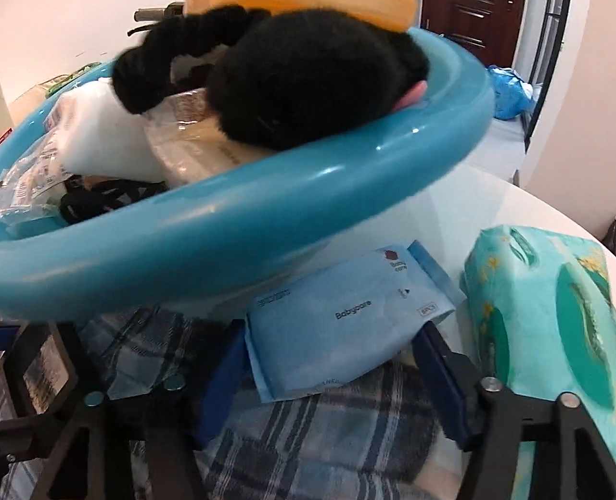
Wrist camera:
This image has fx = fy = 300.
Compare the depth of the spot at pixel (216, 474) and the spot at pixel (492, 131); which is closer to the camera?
The spot at pixel (216, 474)

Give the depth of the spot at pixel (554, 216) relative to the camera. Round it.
0.17 m

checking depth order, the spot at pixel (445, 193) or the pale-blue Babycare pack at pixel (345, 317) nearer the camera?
The pale-blue Babycare pack at pixel (345, 317)

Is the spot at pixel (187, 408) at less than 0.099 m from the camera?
Yep

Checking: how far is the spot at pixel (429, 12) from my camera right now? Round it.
2.43 m

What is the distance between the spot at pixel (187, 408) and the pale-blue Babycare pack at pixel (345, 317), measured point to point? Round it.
0.06 m

